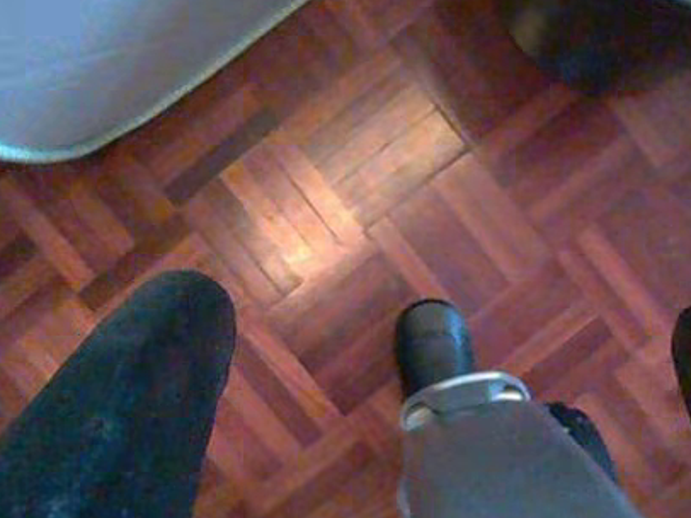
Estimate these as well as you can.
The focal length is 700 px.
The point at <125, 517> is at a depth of 66 mm.
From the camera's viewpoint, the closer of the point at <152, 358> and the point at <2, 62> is the point at <152, 358>.
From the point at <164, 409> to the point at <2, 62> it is 412 mm.
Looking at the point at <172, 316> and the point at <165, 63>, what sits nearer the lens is the point at <172, 316>.
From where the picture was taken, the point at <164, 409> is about 75 mm away.
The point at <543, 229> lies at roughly 609 mm from the camera.
